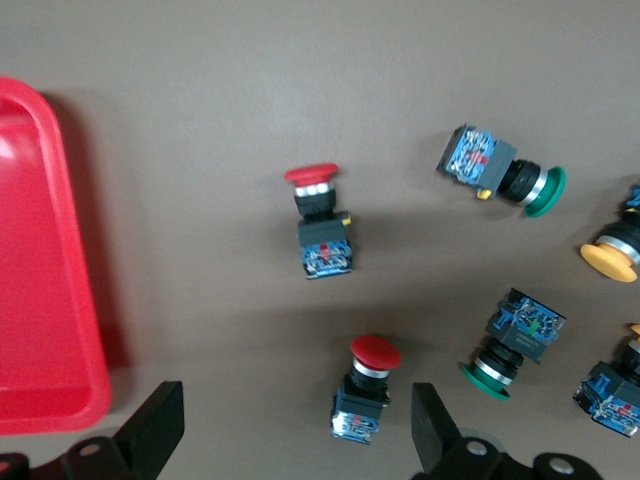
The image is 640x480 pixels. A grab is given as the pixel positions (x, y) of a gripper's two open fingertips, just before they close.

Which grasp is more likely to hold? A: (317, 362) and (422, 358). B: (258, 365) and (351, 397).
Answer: A

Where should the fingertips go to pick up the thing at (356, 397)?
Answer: [[328, 374], [398, 392]]

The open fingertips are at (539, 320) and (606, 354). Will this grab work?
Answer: No

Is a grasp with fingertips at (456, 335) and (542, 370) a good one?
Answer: Yes

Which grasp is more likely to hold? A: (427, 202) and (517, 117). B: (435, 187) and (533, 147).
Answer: A

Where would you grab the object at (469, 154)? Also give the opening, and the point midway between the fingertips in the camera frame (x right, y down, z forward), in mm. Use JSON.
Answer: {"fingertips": [[456, 197], [496, 127]], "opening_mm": 55, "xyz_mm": [109, -58, 275]}

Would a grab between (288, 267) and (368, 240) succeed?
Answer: Yes

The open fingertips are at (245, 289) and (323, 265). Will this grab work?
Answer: No

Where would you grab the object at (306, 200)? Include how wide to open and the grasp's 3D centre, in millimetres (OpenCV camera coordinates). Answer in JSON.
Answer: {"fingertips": [[284, 227], [361, 211]], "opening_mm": 59, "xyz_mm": [0, -19, 290]}

